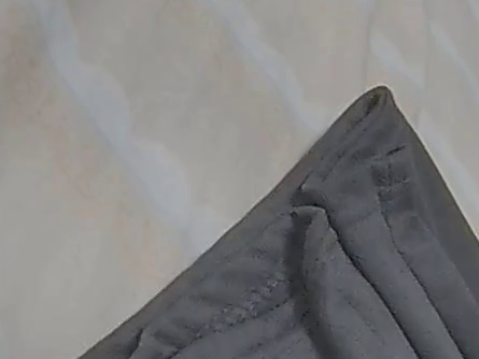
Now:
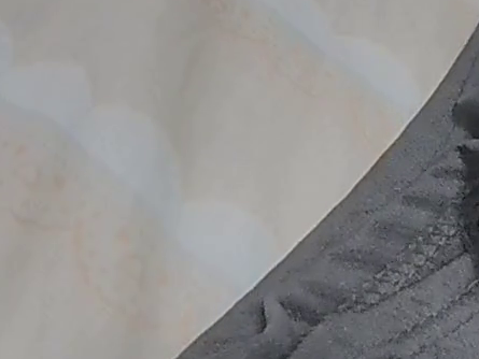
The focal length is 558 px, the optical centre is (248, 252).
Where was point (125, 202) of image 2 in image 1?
out of view
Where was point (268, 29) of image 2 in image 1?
[64, 120]
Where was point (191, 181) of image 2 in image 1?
out of view
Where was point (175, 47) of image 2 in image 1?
out of view
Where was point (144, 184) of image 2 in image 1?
out of view
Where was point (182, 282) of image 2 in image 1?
out of view
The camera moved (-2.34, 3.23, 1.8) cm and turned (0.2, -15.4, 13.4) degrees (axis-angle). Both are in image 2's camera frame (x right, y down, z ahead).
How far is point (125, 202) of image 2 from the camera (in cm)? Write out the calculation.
Same point in image 1: out of view, so can't triangulate
Depth by eye: about 11.4 cm
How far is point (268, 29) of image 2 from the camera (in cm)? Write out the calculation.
Same point in image 1: (64, 120)
Lens distortion: too large to triangulate
Depth by eye: about 14.8 cm
